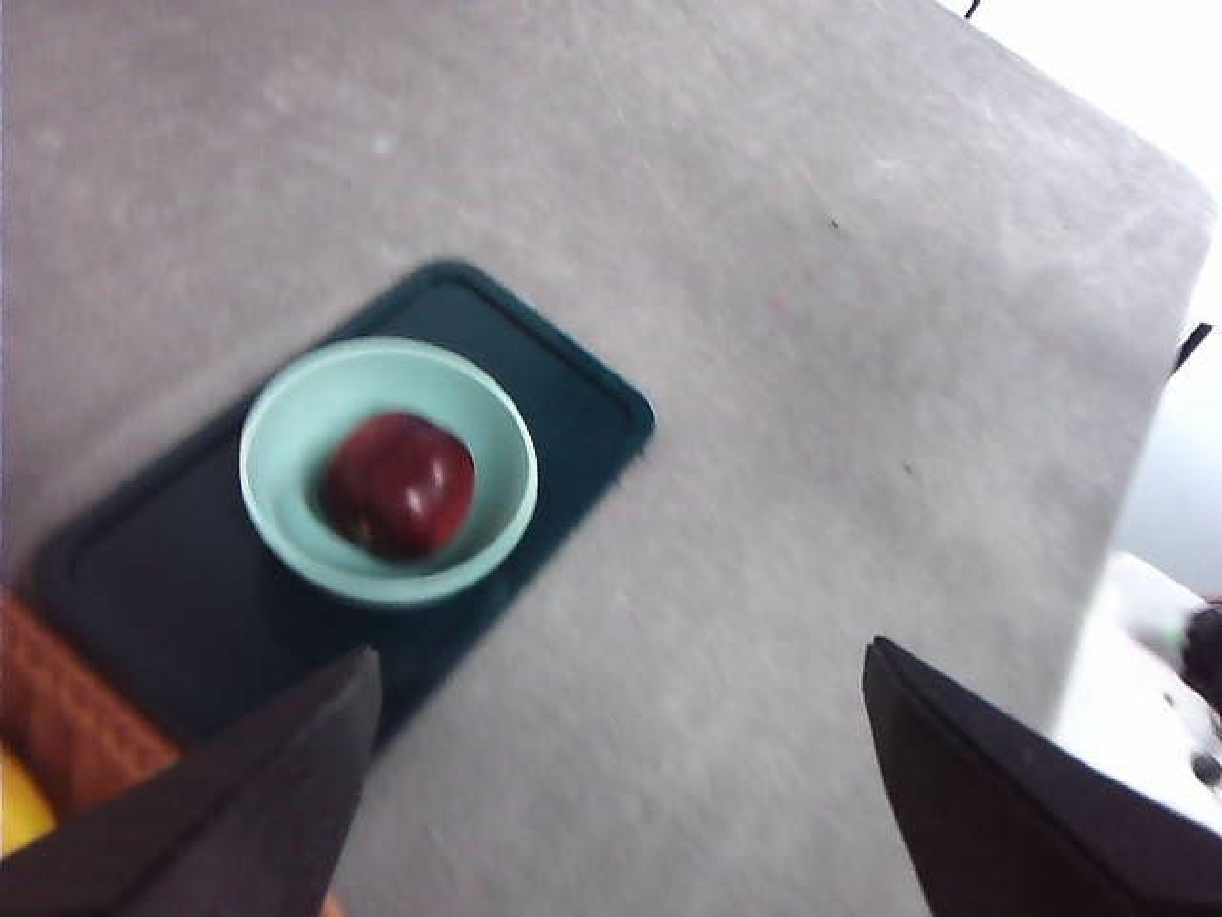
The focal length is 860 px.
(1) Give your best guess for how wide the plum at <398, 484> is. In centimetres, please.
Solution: 6.4 cm
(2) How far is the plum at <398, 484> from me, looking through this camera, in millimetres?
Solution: 372 mm
